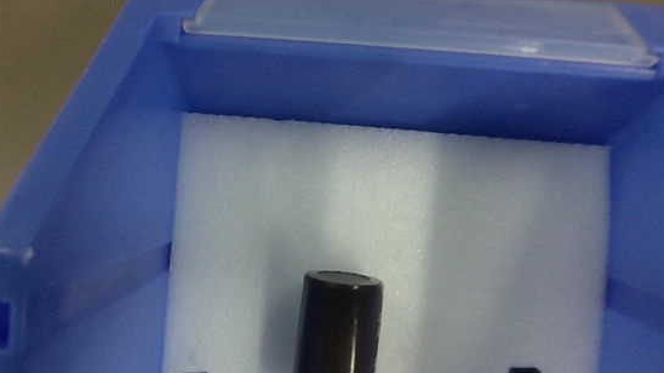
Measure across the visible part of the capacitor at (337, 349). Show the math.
Physical span ≈ 2.7 cm
Opposite edges: (297, 345), (375, 354)
Apparent span = sqrt((375 - 297)^2 + (354 - 345)^2) = 79 px
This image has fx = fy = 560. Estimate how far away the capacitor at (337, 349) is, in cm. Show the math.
Distance = focal length * physical span / apparent span = 560 * 2.7 / 79 = 19.1 cm
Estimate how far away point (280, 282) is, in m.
0.23
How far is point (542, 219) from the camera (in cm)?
22.8
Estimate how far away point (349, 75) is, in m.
0.20
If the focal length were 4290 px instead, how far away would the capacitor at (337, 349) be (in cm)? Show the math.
Distance = focal length * physical span / apparent span = 4290 * 2.7 / 79 = 146.6 cm
